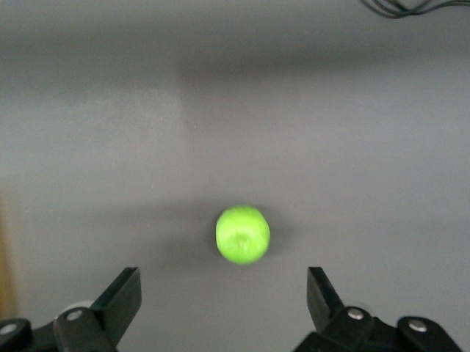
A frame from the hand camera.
### Would you mind estimating how wide the apple at (242, 233) is?
7.1 cm.

